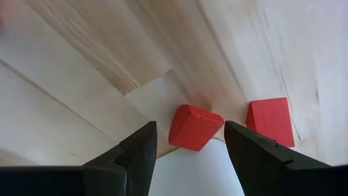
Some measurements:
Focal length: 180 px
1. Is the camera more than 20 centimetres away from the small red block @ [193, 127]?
no
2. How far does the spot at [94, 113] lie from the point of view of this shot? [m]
roughly 0.138 metres
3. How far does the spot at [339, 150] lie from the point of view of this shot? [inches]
roughly 7.8 inches
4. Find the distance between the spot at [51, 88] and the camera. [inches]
roughly 4.8 inches
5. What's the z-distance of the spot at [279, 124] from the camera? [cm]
roughly 13.6 centimetres
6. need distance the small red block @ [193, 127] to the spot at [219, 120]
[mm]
roughly 19 millimetres
